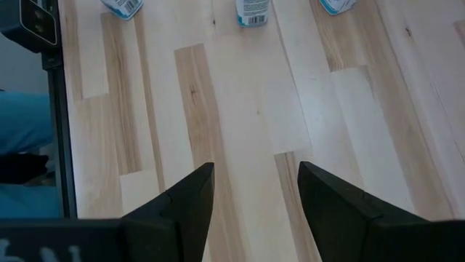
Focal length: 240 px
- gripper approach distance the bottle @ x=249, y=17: 203 mm.
